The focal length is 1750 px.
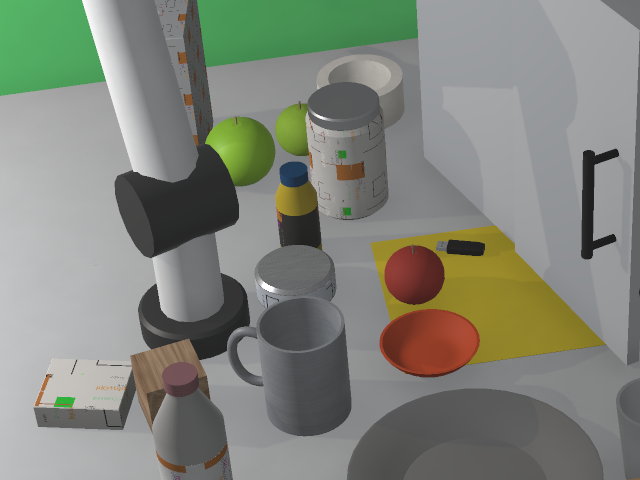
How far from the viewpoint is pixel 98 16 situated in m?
1.64

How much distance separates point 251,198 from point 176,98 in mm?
343

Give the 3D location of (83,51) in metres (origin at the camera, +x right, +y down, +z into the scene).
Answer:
(-0.299, -0.238, 2.211)

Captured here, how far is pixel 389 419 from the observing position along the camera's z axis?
1667 mm

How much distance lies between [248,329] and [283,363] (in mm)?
62

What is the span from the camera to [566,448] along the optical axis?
1.63 meters

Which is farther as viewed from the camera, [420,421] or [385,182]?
[385,182]

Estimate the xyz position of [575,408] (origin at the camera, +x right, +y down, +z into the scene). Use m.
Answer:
(0.247, 0.163, 1.689)

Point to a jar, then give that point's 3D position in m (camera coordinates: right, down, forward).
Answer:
(347, 150), at (0.030, -0.097, 1.898)

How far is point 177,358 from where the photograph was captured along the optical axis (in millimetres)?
1701

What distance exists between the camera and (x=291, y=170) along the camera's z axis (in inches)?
72.96

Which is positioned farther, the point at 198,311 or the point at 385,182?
the point at 385,182

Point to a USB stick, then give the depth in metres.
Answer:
(461, 247), 1.889 metres

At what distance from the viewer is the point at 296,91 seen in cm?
218.6

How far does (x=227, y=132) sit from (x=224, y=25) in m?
0.27

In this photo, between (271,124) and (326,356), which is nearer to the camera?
(326,356)

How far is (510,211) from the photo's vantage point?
1.89 metres

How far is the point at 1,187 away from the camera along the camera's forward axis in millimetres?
2067

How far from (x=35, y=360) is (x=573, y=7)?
66.0cm
